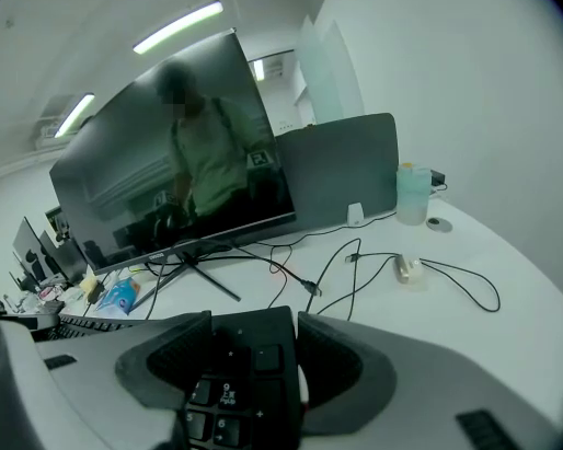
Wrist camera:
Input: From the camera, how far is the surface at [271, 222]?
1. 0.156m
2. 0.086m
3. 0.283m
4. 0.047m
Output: 3. 0.283m
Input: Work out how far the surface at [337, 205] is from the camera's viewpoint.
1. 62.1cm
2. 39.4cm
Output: 2. 39.4cm
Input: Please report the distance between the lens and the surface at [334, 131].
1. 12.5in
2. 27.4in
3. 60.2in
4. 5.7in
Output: 1. 12.5in
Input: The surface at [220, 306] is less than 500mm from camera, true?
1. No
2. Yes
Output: 2. Yes
